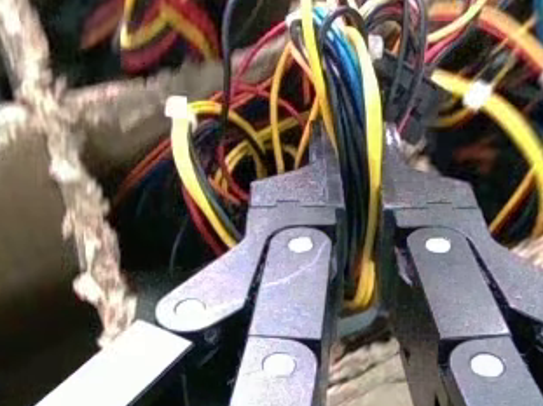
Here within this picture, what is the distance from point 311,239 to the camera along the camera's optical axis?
0.115m

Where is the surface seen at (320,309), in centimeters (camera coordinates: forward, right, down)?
(9.8, 0.6, 1.3)

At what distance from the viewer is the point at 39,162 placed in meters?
0.207

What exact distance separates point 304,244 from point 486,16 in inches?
5.41

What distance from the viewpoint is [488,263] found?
10.9 cm

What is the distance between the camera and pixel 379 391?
0.174 m

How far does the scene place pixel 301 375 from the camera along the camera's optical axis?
8.7 cm

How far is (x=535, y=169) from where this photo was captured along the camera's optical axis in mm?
202

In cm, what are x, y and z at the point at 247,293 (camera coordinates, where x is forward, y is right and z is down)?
(10.4, -0.3, 1.2)

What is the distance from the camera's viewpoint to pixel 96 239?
191 mm

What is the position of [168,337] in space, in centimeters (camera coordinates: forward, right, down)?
(9.6, -1.3, 1.6)

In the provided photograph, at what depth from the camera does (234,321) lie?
3.97 inches

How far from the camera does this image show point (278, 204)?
0.126m
